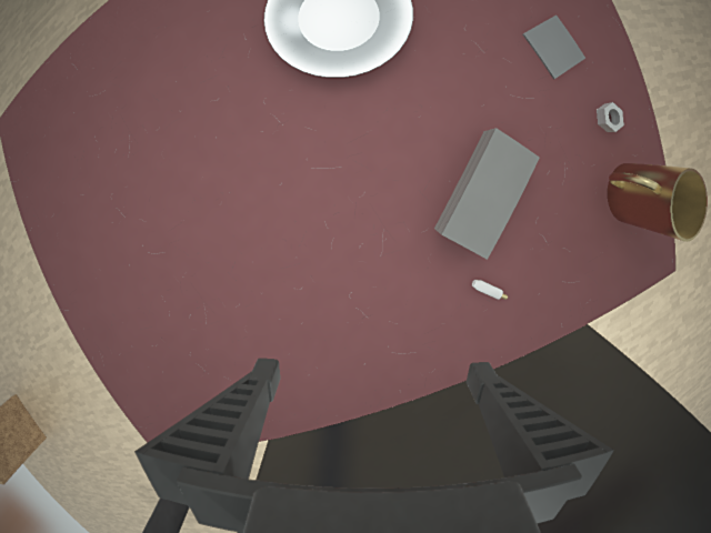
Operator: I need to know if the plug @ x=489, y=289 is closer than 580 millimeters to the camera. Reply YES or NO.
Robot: YES
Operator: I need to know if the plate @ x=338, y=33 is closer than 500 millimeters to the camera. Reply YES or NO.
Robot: YES
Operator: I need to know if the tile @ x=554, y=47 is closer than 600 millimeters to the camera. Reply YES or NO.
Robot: YES
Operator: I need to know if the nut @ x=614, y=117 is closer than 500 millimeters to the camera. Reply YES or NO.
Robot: YES
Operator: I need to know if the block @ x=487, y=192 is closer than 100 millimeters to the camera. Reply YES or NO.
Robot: NO
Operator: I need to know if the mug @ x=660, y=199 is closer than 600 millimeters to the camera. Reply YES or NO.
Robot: YES
